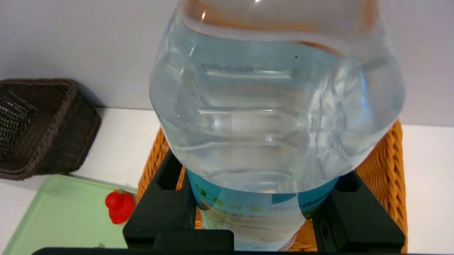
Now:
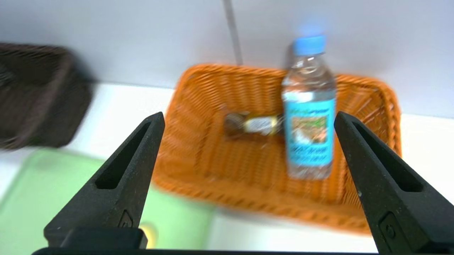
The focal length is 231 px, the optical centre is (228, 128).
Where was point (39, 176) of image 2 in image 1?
[53, 201]
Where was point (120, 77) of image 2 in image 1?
[124, 102]
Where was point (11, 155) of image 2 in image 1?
[31, 181]
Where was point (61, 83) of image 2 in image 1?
[65, 114]
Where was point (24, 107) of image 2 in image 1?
[42, 135]
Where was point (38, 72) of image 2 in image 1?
[53, 102]
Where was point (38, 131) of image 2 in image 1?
[45, 160]
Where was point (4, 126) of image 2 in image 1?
[26, 155]
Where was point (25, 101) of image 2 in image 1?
[43, 130]
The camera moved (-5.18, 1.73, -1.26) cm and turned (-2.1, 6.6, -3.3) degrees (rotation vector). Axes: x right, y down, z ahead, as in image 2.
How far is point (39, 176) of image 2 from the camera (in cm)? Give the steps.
In image 1: (53, 201)
Lens distortion: small
With the camera's turn undone = (53, 201) rotated by (2.1, -6.6, 3.3) degrees = (5, 187)
Parallax in x = 5 − 39 = -34 px
Pixels from centre = 5 − 228 = -223 px
Depth = (focal length × move right − pixels from centre × move ahead) / parallax = (231 × (-5.18) − (-223) × (-1.26)) / (-34) = (-1196.58 − 280.98) / (-34) = -1477.56 / (-34) = 43.5 cm
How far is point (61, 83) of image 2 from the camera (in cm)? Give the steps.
In image 1: (65, 114)
Lens distortion: small
With the camera's turn undone = (65, 114) rotated by (2.1, -6.6, 3.3) degrees = (22, 93)
Parallax in x = 22 − 61 = -39 px
Pixels from centre = 22 − 228 = -206 px
Depth = (focal length × move right − pixels from centre × move ahead) / parallax = (231 × (-5.18) − (-206) × (-1.26)) / (-39) = (-1196.58 − 259.56) / (-39) = -1456.14 / (-39) = 37.3 cm
